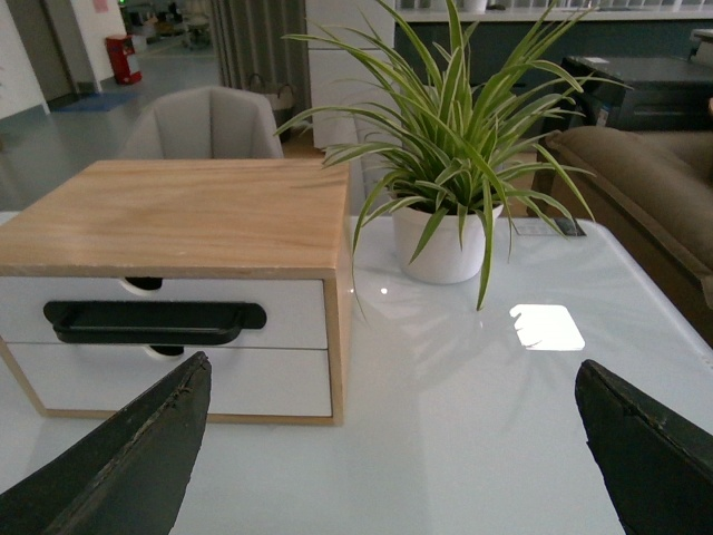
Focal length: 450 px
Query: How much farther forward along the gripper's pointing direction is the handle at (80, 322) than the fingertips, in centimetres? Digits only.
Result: 24
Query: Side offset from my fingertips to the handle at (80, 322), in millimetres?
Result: left: 253
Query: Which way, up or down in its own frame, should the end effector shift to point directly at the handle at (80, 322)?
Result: down
